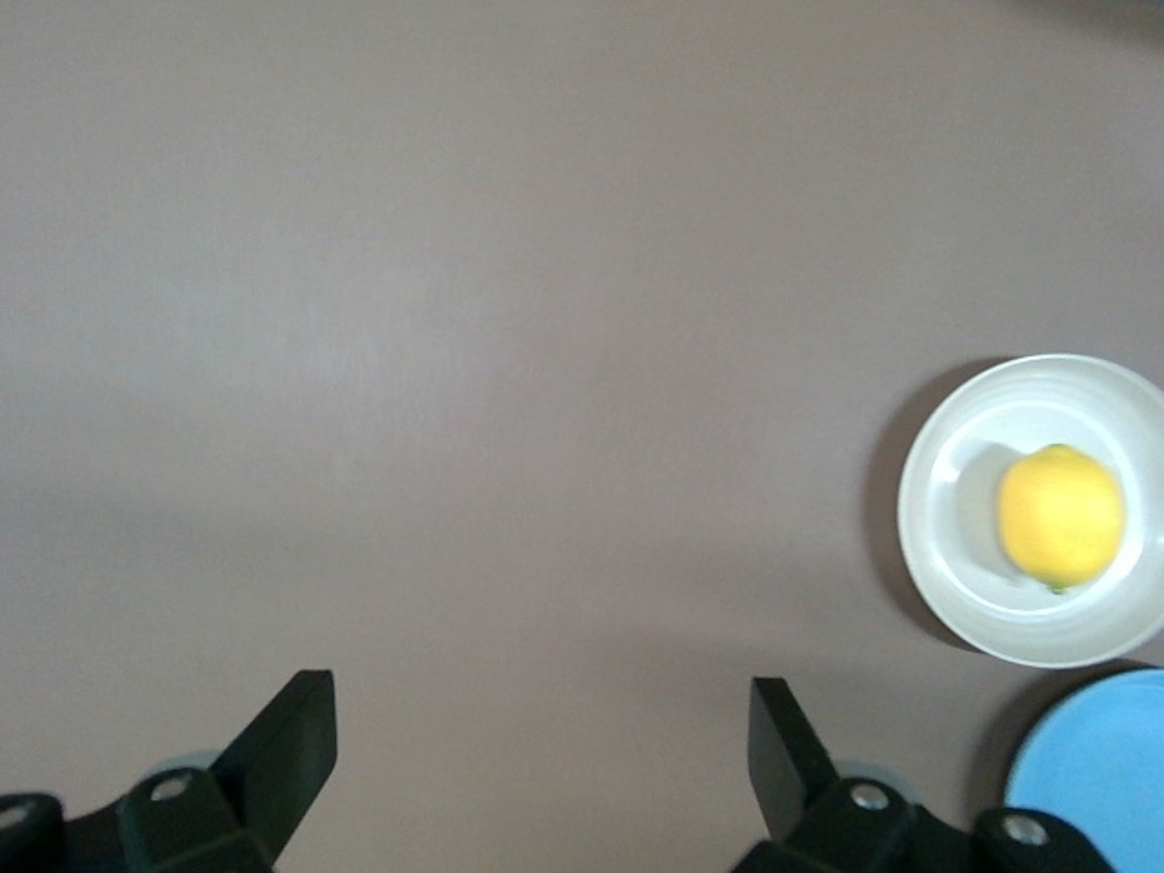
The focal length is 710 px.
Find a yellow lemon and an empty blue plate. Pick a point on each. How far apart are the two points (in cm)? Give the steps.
Yellow lemon: at (1059, 517), depth ≈ 40.4 cm
Empty blue plate: at (1099, 773), depth ≈ 45.7 cm
Difference in the image plane ≈ 18.3 cm
Depth difference = 45.7 − 40.4 = 5.3 cm
Total distance = √(difference in the image plane² + depth difference²) = √(18.3² + 5.3²) = 19.1 cm
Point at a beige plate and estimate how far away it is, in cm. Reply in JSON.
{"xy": [935, 546], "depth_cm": 45.3}
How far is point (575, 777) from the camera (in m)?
0.460
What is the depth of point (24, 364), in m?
0.452
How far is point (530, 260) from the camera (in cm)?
45.7
